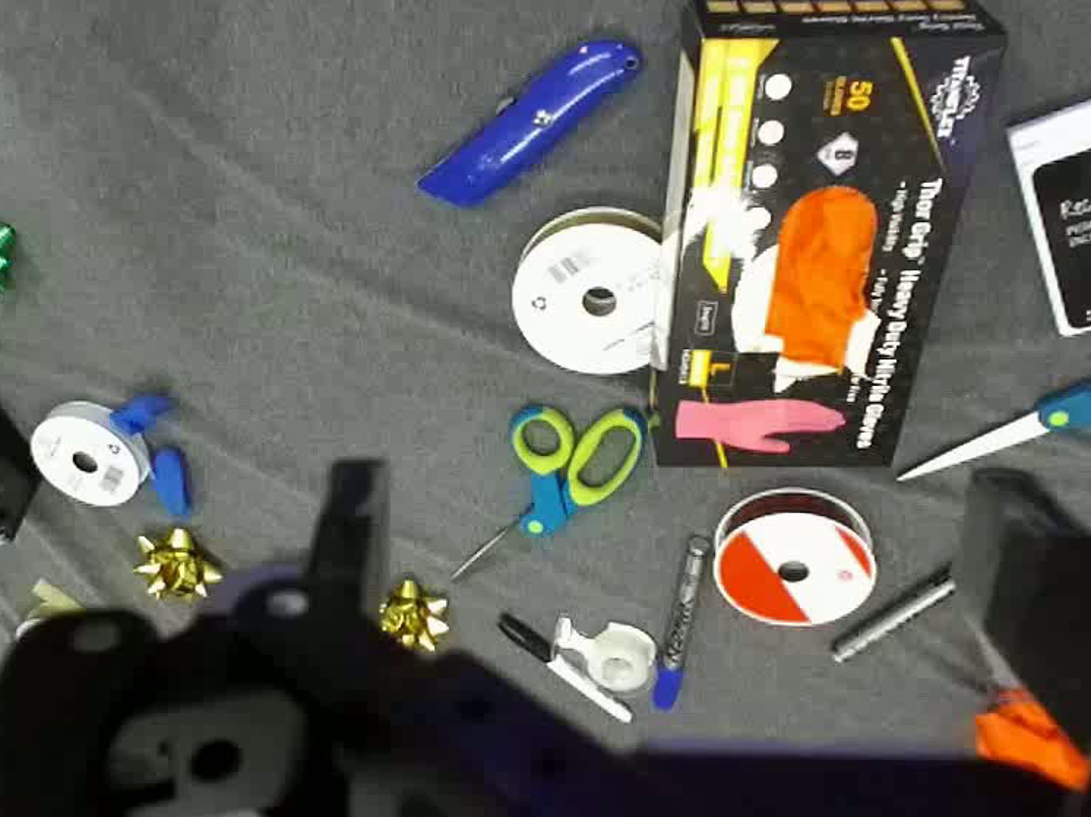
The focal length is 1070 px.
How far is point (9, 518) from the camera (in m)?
0.813
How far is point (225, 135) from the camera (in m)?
0.626
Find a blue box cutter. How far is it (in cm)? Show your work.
Pixel: (530, 127)
Endpoints: (442, 201), (625, 41)
Size in pixels = sqrt((625 - 442)**2 + (201 - 41)**2) = 243 px
Actual size ~ 13.5 cm
Depth = focal length * actual size / size in pixels = 1070 * 13.5 / 243 = 59.4 cm
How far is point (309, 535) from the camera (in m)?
0.808
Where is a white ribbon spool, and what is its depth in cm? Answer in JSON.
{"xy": [572, 328], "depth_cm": 63.2}
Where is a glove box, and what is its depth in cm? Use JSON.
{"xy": [819, 225], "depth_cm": 51.3}
